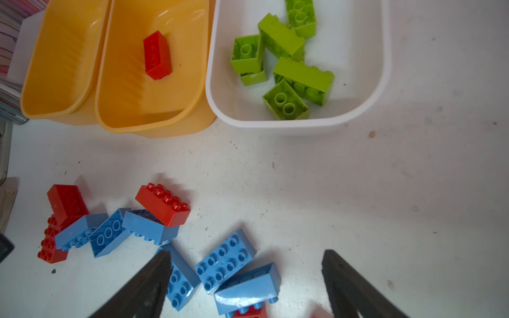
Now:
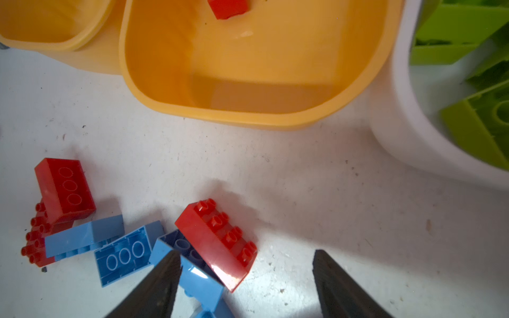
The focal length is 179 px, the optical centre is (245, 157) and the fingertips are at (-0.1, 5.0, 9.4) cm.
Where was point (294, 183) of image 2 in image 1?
[206, 162]
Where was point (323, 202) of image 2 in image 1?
[221, 168]
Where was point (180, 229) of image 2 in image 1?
[142, 205]
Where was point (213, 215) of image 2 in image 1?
[157, 189]
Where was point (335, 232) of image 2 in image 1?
[230, 183]
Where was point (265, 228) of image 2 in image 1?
[193, 194]
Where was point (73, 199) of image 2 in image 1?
[73, 209]
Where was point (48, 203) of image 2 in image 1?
[57, 213]
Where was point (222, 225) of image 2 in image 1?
[163, 193]
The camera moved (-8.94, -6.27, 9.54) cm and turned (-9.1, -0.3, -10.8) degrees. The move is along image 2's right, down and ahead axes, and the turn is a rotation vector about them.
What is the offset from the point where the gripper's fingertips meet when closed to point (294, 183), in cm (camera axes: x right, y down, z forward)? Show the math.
Same point in image 1: (206, 162)
Lens distortion: small
Corrected for the turn = (206, 162) rotated by (9.1, 0.3, 10.8) degrees = (209, 126)
Parallax in x = 209 - 294 = -85 px
Pixels from centre = 209 - 245 = -36 px
Depth = (focal length * move right - pixels from centre * move ahead) / parallax = (179 * (-8.94) - (-36) * 9.54) / (-85) = (-1600.26 - (-343.44)) / (-85) = -1256.82 / (-85) = 14.8 cm
Right of the camera ≈ 4.1 cm
Down from the camera ≈ 2.0 cm
Offset = (right, down, depth) - fingertips = (4.1, 2.0, 14.8) - (-0.1, 5.0, 9.4) = (4.2, -3.0, 5.4) cm
Between the fingers? no
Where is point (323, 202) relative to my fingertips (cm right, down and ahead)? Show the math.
Same point in image 1: (221, 168)
Lens distortion: small
Corrected for the turn = (221, 168) rotated by (9.1, 0.3, 10.8) degrees = (223, 135)
Parallax in x = 223 - 323 = -100 px
Pixels from centre = 223 - 245 = -22 px
Depth = (focal length * move right - pixels from centre * move ahead) / parallax = (179 * (-8.94) - (-22) * 9.54) / (-100) = (-1600.26 - (-209.88)) / (-100) = -1390.38 / (-100) = 13.9 cm
Right of the camera ≈ 6.1 cm
Down from the camera ≈ 3.3 cm
Offset = (right, down, depth) - fingertips = (6.1, 3.3, 13.9) - (-0.1, 5.0, 9.4) = (6.2, -1.7, 4.5) cm
Between the fingers? no
